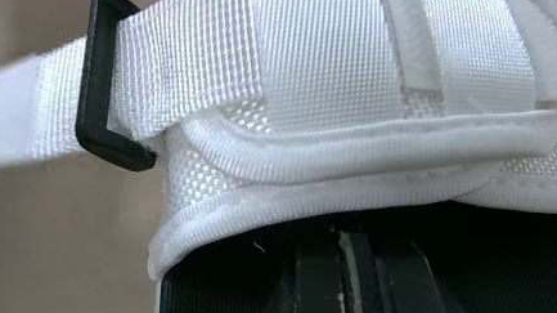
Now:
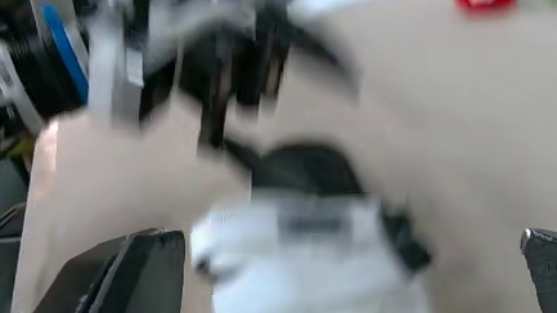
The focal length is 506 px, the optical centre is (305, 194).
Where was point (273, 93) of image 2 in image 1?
out of view
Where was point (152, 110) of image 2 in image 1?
out of view
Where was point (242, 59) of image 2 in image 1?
out of view
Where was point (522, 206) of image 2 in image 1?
out of view
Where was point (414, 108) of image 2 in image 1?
out of view
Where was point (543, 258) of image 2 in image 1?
on the gripper
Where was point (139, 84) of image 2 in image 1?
out of view
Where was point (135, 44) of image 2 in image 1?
out of view
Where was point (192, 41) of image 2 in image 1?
out of view
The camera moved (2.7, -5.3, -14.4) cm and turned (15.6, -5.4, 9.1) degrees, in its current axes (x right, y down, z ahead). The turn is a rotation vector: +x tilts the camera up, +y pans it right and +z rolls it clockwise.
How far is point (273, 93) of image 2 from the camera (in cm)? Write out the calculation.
Same point in image 1: out of view, so can't triangulate
Estimated depth ≈ 31.1 cm
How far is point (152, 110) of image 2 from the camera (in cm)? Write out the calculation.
Same point in image 1: out of view, so can't triangulate
Estimated depth ≈ 26.7 cm
